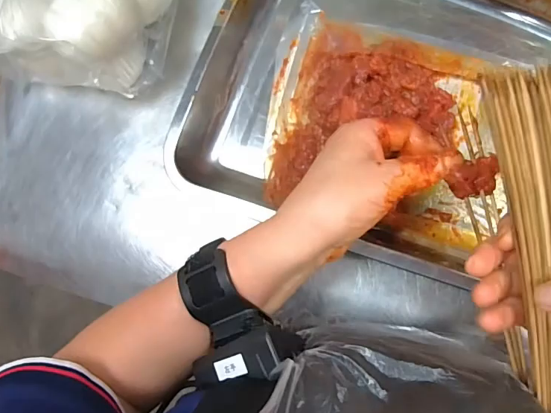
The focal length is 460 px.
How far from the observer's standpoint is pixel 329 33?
1.319 feet

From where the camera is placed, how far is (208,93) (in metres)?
0.393

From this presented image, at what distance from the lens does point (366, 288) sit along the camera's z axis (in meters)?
0.378

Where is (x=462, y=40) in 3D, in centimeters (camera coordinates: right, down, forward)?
(16.7, -15.6, 37.8)

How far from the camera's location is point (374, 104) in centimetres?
35.6

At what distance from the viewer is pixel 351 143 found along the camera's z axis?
0.273 metres

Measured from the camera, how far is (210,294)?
0.267m

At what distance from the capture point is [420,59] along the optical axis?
37.2 centimetres

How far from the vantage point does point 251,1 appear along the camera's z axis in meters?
0.395

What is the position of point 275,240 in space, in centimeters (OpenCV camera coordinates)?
(0.0, 1.9, 26.4)

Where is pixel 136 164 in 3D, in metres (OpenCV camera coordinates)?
(-0.137, -0.042, 0.437)

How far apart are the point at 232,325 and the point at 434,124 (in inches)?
9.05

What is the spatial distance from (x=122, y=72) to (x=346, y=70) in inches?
7.86

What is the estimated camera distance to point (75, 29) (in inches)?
12.65
